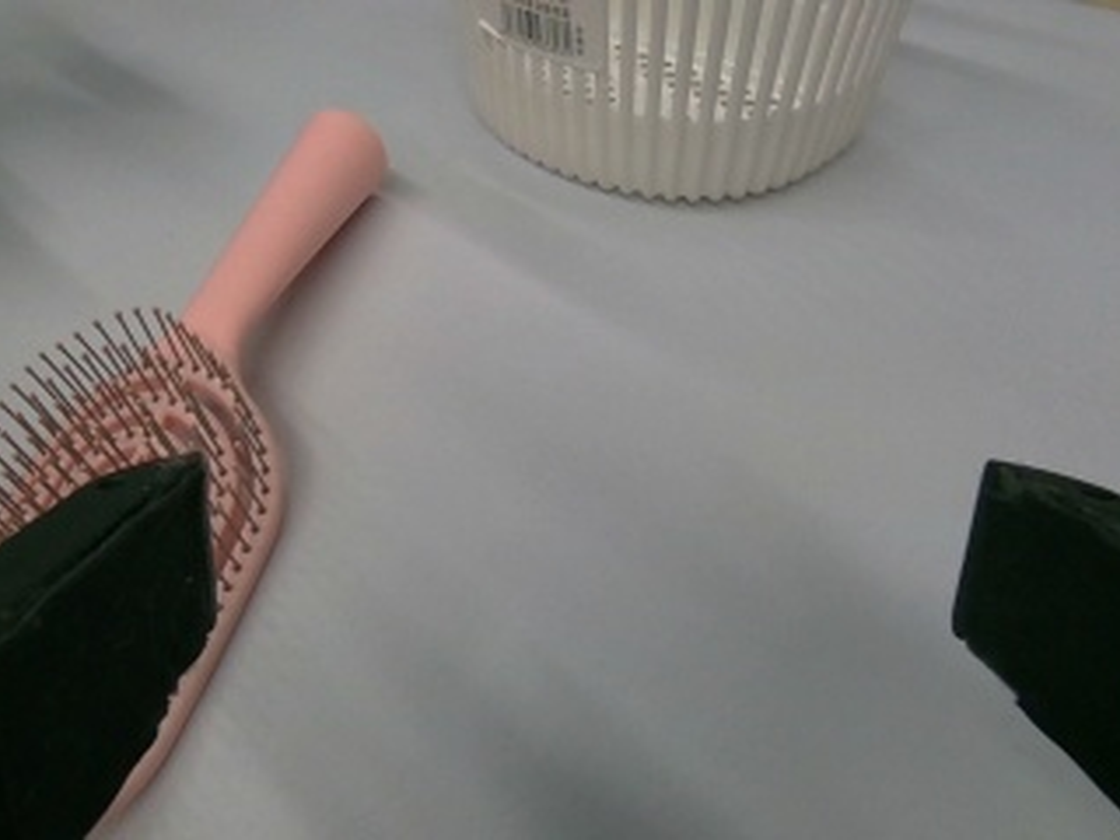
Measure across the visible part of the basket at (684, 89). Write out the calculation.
Real size ~ 12.9 cm
Edges: (474, 101), (869, 101)
Size in pixels = 869 - 474 = 395 px
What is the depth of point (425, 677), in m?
0.16
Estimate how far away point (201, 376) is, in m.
0.19
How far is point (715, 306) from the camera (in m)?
0.22
